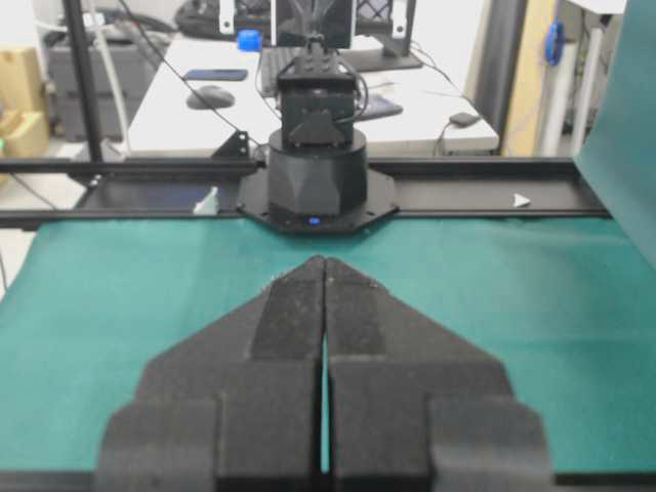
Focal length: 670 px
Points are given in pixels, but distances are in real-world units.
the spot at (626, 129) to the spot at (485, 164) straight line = 231 mm
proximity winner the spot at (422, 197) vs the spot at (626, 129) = The spot at (626, 129)
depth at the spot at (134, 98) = 3360 mm
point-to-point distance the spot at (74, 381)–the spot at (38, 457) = 83 mm
